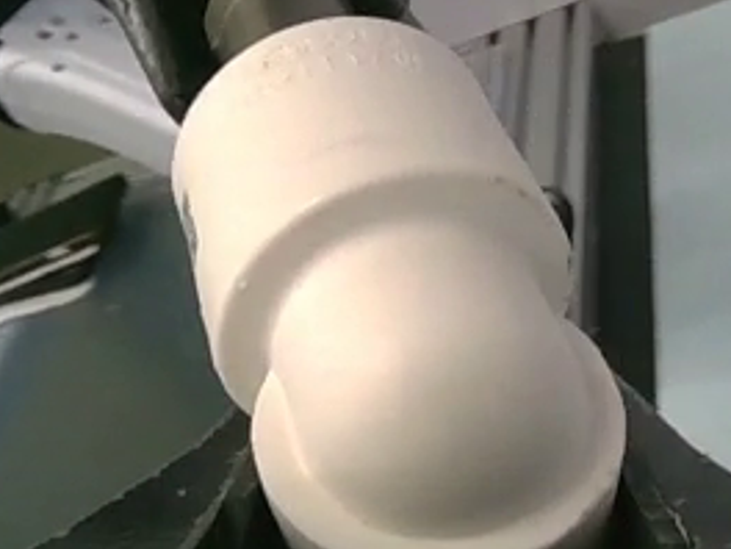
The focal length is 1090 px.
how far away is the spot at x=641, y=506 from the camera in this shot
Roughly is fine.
approx. 9 cm
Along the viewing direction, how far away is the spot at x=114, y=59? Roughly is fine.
approx. 52 cm
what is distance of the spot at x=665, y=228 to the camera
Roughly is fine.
approx. 55 cm
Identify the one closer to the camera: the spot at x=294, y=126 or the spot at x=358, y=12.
the spot at x=294, y=126
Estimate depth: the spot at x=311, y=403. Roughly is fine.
approx. 10 cm
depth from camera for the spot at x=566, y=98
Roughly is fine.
approx. 67 cm
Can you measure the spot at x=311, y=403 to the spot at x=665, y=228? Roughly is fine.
approx. 48 cm
